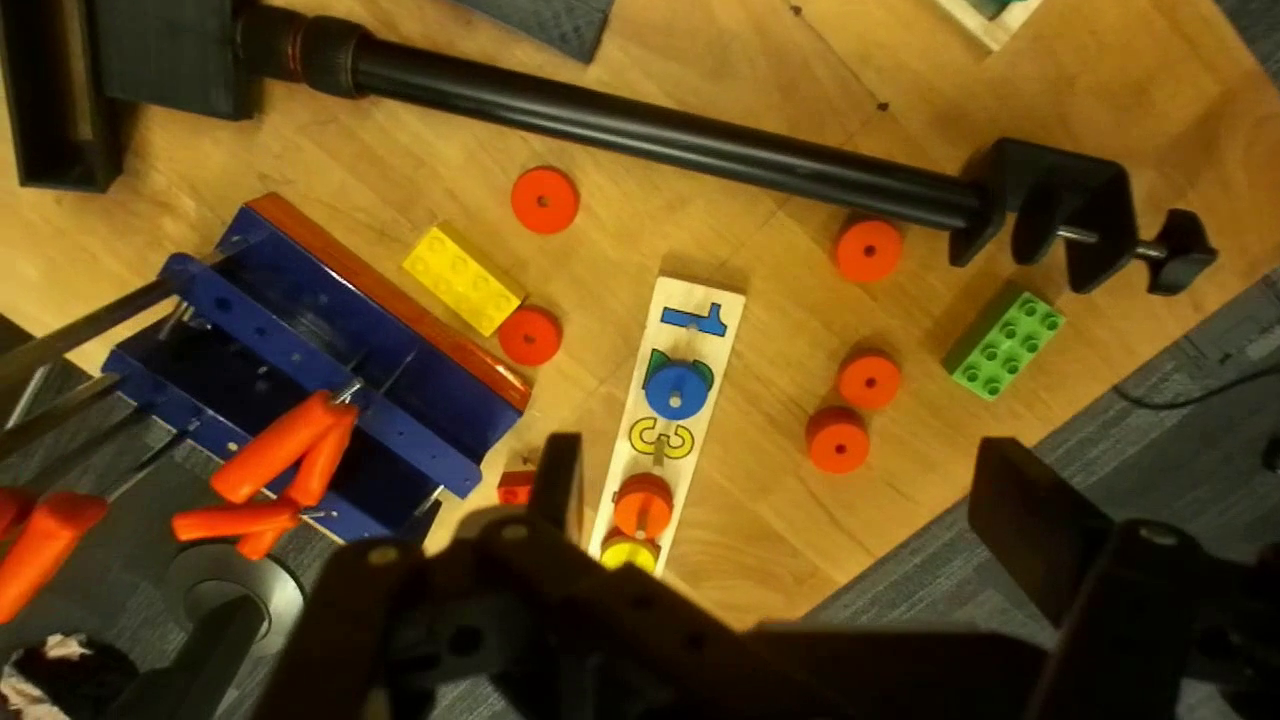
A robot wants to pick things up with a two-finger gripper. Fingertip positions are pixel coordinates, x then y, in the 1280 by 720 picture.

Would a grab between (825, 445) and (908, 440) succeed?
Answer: No

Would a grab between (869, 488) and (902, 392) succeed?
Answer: No

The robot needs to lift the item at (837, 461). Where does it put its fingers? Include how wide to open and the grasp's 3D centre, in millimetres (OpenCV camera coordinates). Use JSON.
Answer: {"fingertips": [[789, 451], [879, 418]], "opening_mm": 59, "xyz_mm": [121, 45, 467]}

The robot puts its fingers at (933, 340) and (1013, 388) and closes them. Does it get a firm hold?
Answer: Yes

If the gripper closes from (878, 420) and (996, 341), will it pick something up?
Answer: No

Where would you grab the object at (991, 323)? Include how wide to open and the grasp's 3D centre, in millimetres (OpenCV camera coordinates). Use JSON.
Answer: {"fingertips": [[922, 345], [1068, 335]], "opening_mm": 84, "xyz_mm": [209, -14, 436]}

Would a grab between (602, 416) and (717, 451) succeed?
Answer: Yes

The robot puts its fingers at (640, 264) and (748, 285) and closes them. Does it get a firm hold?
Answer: No

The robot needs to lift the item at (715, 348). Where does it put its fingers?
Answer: [[605, 418], [718, 443]]

